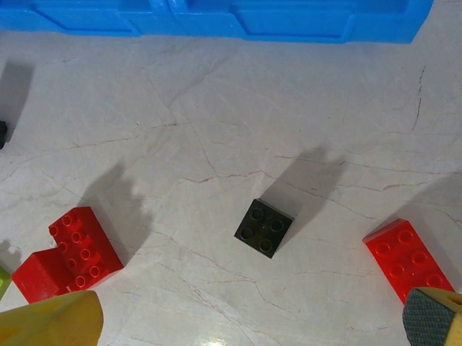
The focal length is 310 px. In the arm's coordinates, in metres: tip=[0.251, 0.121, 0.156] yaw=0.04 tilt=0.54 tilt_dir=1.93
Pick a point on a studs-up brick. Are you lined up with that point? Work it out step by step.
Studs-up brick: at (403, 257)
Spot straight below the gripper: (288, 245)
Gap right in the image ≈ 0.075 m
Gap up in the image ≈ -0.005 m
Image right, in the arm's axes = (cos(yaw), sin(yaw)) = (cos(0.04), sin(0.04)) = (0.999, 0.040)
Image up, in the arm's axes = (-sin(yaw), cos(yaw)) = (-0.040, 0.999)
Move = gap right × image right + gap up × image up = 0.075 × (0.999, 0.040) + (-0.005) × (-0.040, 0.999) = (0.075, -0.002) m
Target = tip + move = (0.251, 0.121) + (0.075, -0.002) = (0.326, 0.119) m
Distance to move = √(0.075² + (-0.002)²) = 0.075 m
Lined up (within 0.02 m)? 0.075 ≥ 0.02, so no
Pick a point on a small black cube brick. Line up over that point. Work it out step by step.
Small black cube brick: at (263, 228)
Spot straight below the gripper: (288, 245)
Gap right in the image ≈ -0.016 m
Gap up in the image ≈ 0.015 m
Image right, in the arm's axes = (cos(yaw), sin(yaw)) = (cos(0.04), sin(0.04)) = (0.999, 0.040)
Image up, in the arm's axes = (-sin(yaw), cos(yaw)) = (-0.040, 0.999)
Move = gap right × image right + gap up × image up = -0.016 × (0.999, 0.040) + 0.015 × (-0.040, 0.999) = (-0.017, 0.014) m
Target = tip + move = (0.251, 0.121) + (-0.017, 0.014) = (0.234, 0.135) m
Distance to move = √((-0.017)² + 0.014²) = 0.022 m
Lined up before moving (within 0.02 m)? 0.022 ≥ 0.02, so no
